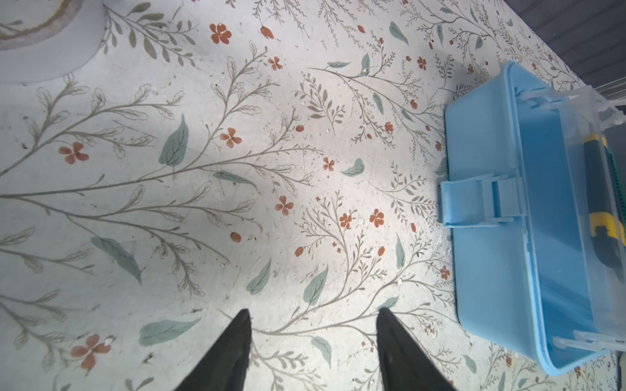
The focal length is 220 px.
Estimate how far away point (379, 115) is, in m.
0.23
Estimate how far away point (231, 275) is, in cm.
15.2
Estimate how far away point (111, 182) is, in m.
0.13
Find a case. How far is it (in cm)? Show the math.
Pixel: (491, 270)
Opposite edges: (533, 75), (533, 360)
Apparent span = 360 - 75 = 285 px
Actual span ≈ 26.1 cm
Distance from the camera = focal length × actual span / apparent span = 220 × 26.1 / 285 = 20.1 cm
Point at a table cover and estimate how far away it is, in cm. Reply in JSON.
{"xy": [236, 169], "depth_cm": 16.4}
